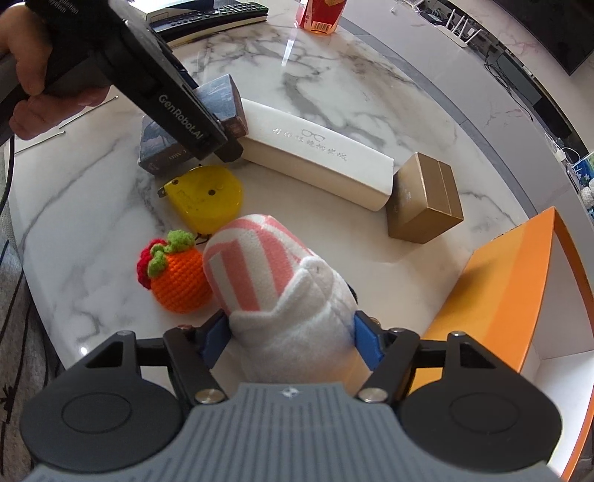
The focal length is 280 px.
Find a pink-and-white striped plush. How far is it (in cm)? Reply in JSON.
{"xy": [260, 267], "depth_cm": 11.1}
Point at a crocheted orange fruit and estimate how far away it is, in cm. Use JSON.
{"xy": [178, 278], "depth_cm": 14.6}
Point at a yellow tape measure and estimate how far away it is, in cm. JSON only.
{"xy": [204, 197], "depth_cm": 18.8}
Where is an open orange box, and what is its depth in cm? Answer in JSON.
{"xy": [501, 297], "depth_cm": 15.4}
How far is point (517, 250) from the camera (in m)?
0.178
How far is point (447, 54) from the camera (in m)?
1.052
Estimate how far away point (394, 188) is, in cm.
23.3
